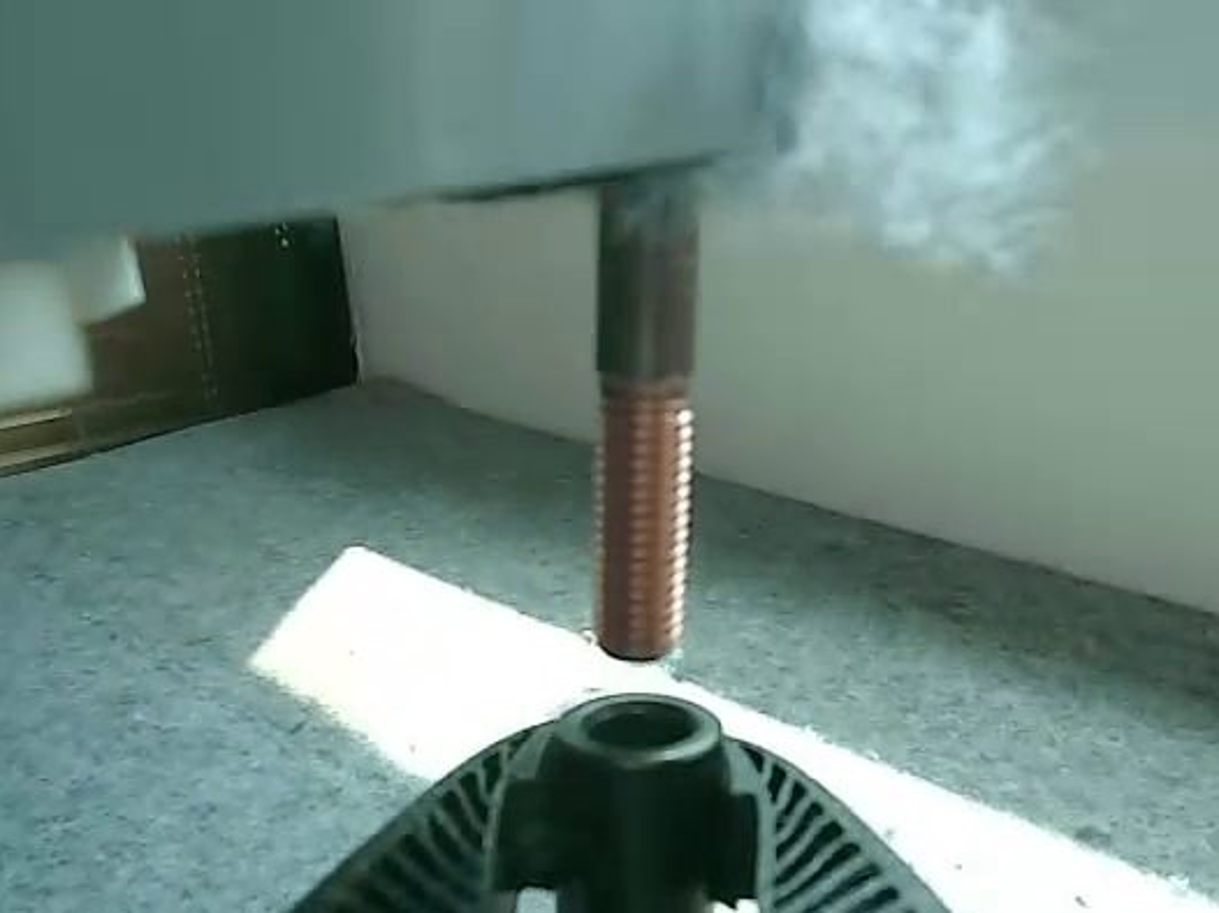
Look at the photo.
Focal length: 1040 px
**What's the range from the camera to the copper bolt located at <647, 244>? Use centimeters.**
9.4 cm

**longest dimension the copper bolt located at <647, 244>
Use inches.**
1.8 in

